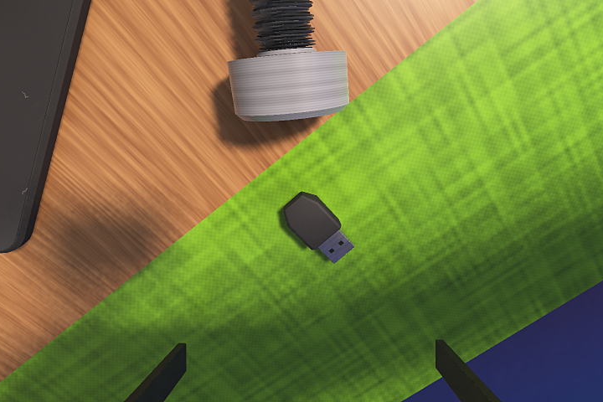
TCP move to the plug (L/R, U/D, F/B) (inches)	right 0.1; up 2.2; back 0.2
the spot at pixel (88, 306) camera range (inches)	6.2
range to the spot at pixel (471, 295) from gripper tips (inches)	3.4
pre-approach end effector alignment for the spot at pixel (88, 306) (inches)	left 3.8; up 0.8
